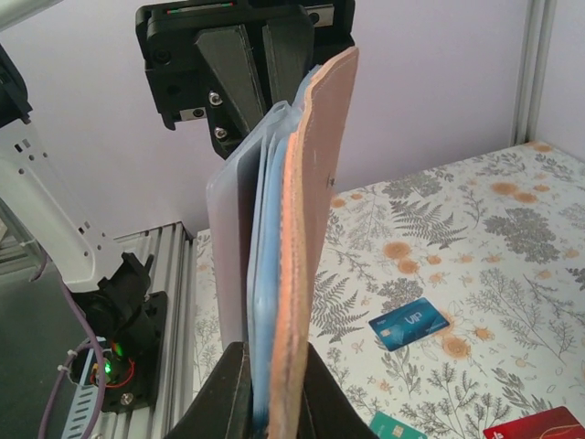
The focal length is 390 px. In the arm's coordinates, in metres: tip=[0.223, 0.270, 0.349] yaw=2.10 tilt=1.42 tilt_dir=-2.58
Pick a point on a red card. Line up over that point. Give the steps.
Red card: at (552, 418)
Going straight down, the gripper lands at: (275, 362)
Error right in the picture ≈ 0.204 m
Error up in the picture ≈ 0.152 m, after correcting for the viewing angle (in raw pixels, the point is below the landing spot)
Picture right, in the arm's axes = (cos(yaw), sin(yaw)) = (cos(2.10), sin(2.10)) = (-0.505, 0.863)
Picture up, in the arm's axes = (-sin(yaw), cos(yaw)) = (-0.863, -0.505)
Move = error right · picture right + error up · picture up = 0.204 · (-0.505, 0.863) + 0.152 · (-0.863, -0.505) = (-0.234, 0.099) m
New position = tip + move = (0.223, 0.270) + (-0.234, 0.099) = (-0.011, 0.369) m
Length of the move = √((-0.234)² + 0.099²) = 0.254 m
Already lined up (within 0.02 m)? 0.254 ≥ 0.02, so no
